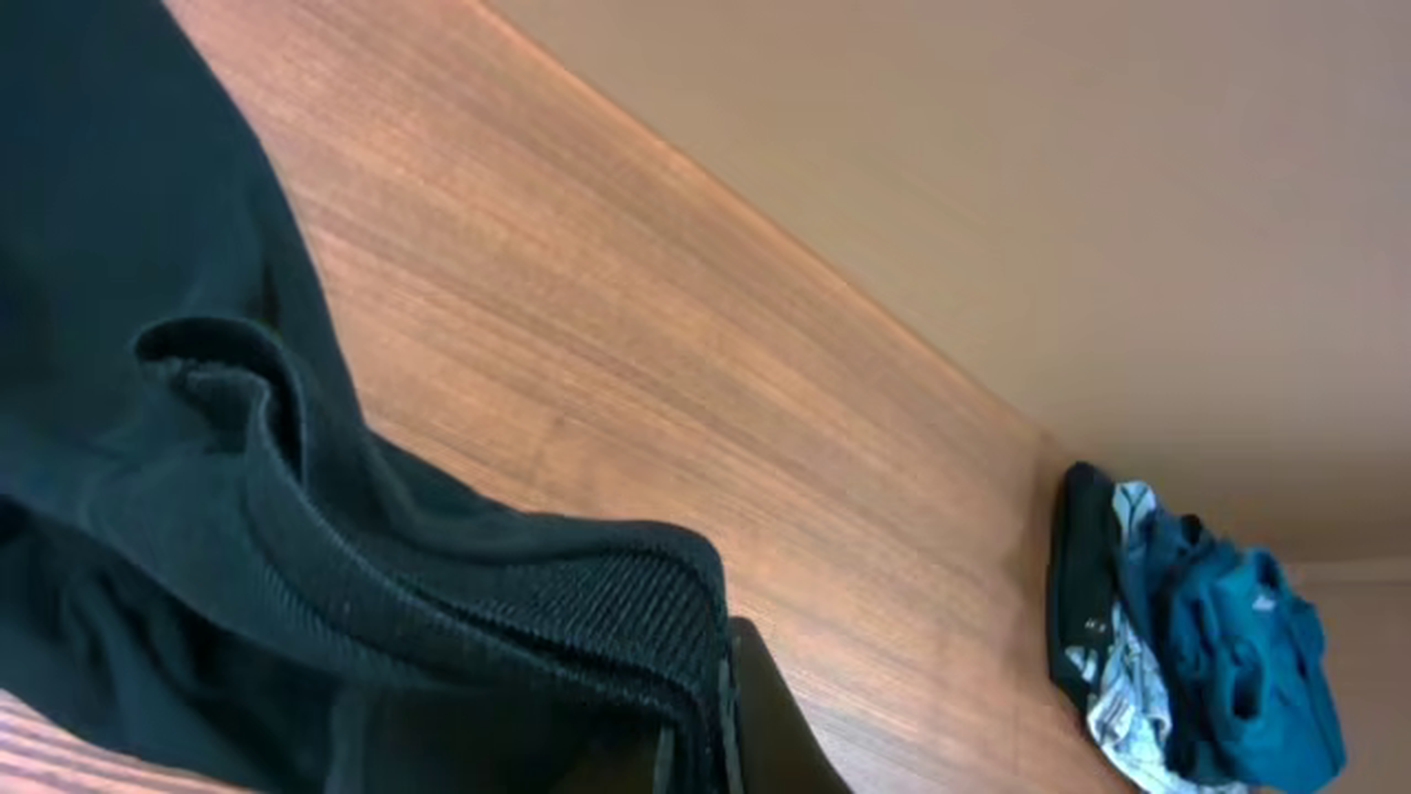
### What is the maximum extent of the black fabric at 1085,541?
24.4 cm

